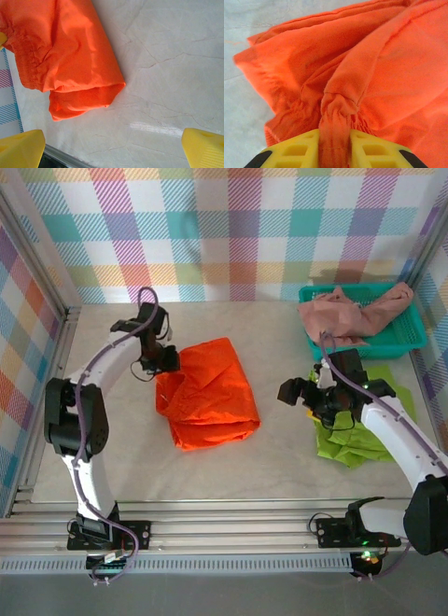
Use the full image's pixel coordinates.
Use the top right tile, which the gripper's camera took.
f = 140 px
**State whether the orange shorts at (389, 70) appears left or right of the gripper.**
right

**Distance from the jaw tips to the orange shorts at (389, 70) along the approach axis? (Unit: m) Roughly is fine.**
0.07 m

